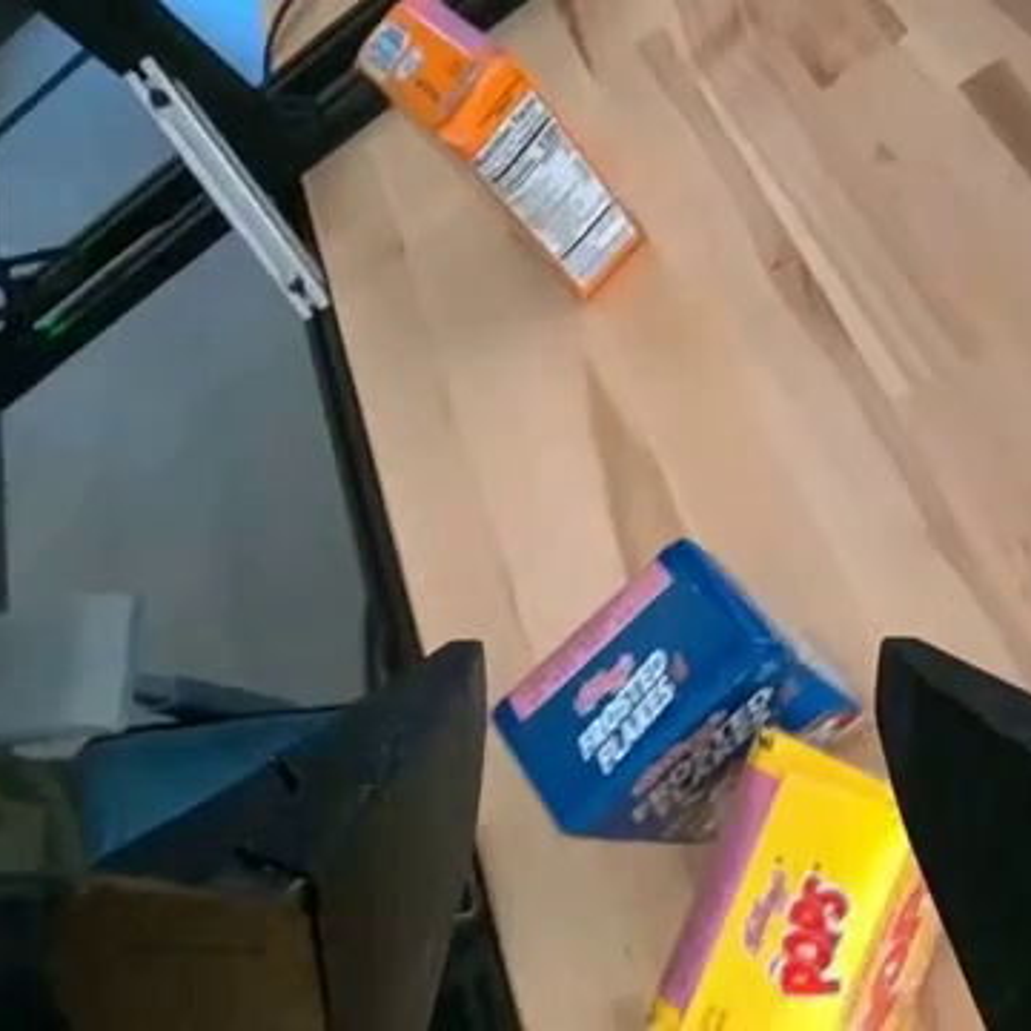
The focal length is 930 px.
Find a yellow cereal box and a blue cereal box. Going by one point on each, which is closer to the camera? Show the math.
Yellow cereal box: at (806, 943), depth ≈ 19.4 cm
Blue cereal box: at (628, 720), depth ≈ 23.0 cm
Compare the depths: 19.4 < 23.0
Answer: yellow cereal box
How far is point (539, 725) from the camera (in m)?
0.24
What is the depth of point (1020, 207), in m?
0.36
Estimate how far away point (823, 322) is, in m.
0.38
